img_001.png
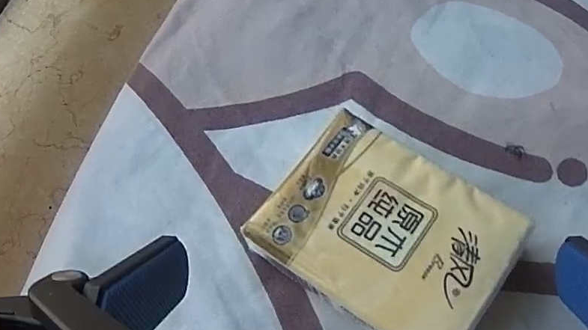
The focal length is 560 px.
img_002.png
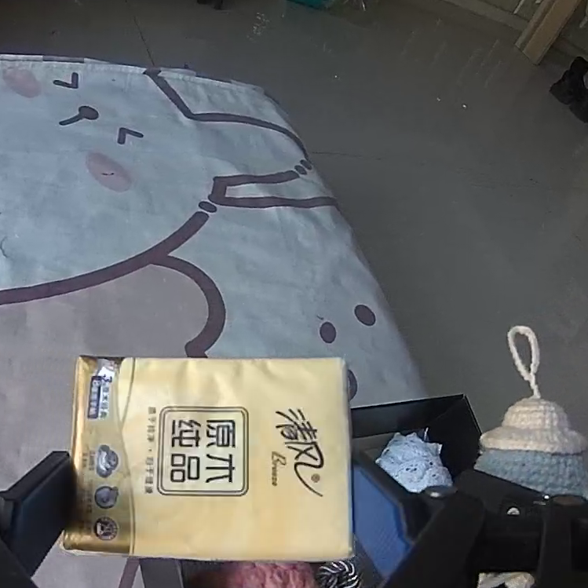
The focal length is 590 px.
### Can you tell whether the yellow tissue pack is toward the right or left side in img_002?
left

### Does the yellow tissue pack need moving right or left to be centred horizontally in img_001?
left

